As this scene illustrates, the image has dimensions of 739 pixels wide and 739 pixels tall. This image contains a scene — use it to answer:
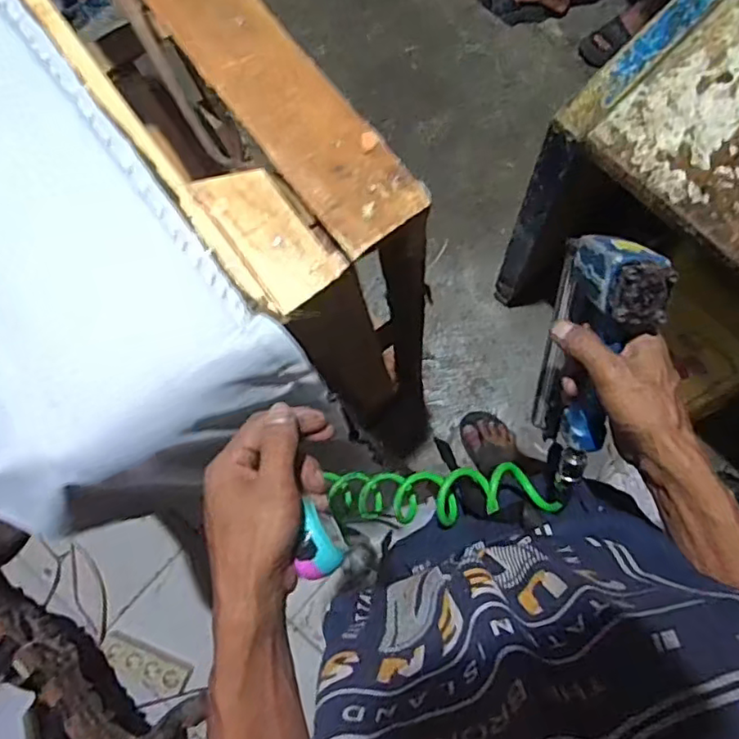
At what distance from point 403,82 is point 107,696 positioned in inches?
62.08

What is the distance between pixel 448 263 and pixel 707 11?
0.793 meters

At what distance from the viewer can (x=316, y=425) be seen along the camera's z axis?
1.486 feet

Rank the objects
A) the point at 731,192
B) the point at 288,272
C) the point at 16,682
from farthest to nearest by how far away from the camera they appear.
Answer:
the point at 16,682 > the point at 731,192 > the point at 288,272

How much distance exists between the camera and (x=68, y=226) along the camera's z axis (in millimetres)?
507

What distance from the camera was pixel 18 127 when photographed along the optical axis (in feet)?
1.711

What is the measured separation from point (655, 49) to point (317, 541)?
2.549 ft

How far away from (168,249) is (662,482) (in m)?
0.420

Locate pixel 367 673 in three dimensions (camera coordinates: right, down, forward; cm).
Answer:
(0.1, 17.0, 34.7)

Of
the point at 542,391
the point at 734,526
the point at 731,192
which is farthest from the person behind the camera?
the point at 731,192

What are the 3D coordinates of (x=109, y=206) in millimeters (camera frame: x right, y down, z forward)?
(-205, -132, 512)

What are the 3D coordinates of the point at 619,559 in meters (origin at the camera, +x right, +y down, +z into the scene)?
(0.168, 0.127, 0.391)

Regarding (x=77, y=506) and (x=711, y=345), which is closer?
(x=77, y=506)

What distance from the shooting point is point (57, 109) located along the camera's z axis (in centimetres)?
52.7

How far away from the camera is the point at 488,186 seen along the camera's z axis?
60.52 inches

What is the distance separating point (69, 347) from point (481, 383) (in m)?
1.067

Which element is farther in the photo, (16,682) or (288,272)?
(16,682)

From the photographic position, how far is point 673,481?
0.403 metres

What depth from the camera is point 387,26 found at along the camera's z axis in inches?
61.01

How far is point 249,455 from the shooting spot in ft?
1.418

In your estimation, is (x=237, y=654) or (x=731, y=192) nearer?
(x=237, y=654)

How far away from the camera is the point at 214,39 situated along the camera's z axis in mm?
531

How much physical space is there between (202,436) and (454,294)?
104.6cm
